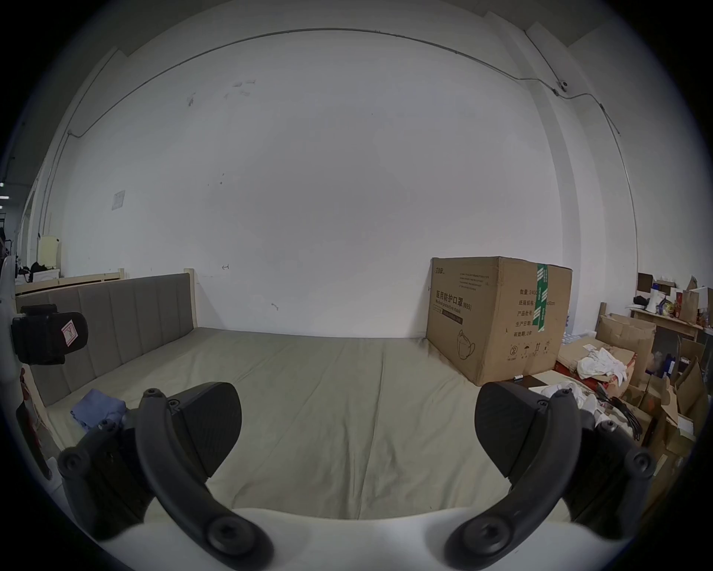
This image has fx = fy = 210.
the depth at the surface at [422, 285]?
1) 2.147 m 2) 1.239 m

2

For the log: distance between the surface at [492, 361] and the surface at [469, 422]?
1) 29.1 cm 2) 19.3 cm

1

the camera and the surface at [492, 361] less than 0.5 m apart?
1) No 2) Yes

1

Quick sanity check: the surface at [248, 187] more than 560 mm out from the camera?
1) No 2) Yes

2

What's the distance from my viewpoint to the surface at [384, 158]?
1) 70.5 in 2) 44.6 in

2

